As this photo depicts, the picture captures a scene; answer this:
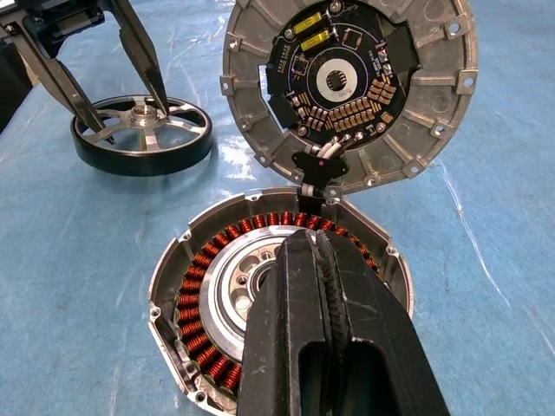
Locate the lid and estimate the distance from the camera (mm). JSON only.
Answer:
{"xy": [348, 87], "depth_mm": 128}

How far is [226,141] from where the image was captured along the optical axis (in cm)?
23.8

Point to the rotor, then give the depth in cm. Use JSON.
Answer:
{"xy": [140, 134], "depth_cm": 21.5}

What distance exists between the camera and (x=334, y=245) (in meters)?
0.08

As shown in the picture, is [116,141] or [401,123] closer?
[401,123]

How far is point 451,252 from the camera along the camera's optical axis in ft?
0.53

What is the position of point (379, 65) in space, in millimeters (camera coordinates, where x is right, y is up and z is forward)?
(38, 51, 120)

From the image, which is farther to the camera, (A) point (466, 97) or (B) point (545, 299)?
(B) point (545, 299)

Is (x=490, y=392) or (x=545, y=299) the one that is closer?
(x=490, y=392)

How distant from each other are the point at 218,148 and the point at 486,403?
0.19 meters

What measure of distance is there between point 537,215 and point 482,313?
0.07m

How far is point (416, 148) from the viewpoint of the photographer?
0.414 feet

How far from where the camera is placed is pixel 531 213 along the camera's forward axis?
174 mm

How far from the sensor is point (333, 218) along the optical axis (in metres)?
0.15

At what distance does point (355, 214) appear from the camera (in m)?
0.14

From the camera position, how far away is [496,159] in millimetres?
203

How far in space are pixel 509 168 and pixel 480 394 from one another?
0.440ft

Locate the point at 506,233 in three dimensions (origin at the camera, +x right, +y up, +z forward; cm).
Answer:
(11.5, -1.2, 16.7)

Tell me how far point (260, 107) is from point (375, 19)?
54mm
